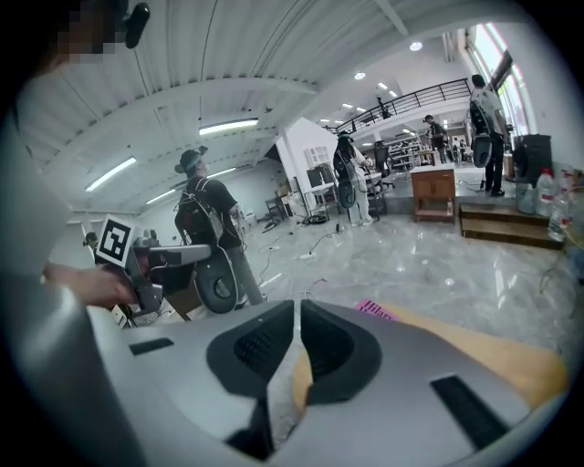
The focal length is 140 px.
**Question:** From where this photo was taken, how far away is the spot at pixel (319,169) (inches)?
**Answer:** Approx. 140.1 inches

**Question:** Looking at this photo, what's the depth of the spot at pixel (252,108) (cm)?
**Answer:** Approx. 225.4 centimeters

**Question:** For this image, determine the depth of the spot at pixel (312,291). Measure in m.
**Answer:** Approx. 1.313 meters

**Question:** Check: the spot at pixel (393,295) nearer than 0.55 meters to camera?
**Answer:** No

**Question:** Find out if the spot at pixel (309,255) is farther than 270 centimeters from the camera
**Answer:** No

